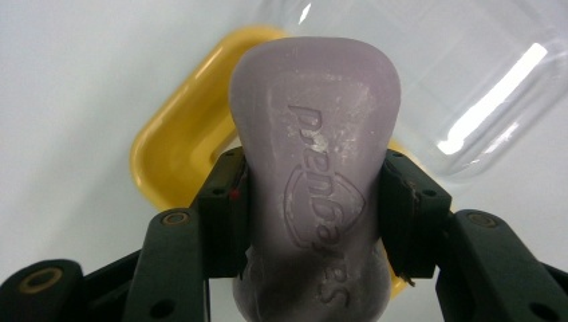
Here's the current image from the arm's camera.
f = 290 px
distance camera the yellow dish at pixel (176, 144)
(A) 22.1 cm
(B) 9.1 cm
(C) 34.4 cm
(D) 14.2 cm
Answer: (D)
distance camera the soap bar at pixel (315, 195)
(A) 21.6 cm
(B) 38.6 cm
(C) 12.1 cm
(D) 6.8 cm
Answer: (D)
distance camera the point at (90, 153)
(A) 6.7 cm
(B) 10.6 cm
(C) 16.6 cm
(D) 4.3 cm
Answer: (C)
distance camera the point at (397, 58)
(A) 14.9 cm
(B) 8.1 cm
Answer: (A)
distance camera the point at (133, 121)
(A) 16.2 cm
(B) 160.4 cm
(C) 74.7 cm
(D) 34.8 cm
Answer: (A)
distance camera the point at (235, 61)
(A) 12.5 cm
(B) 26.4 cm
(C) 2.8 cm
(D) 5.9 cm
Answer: (A)
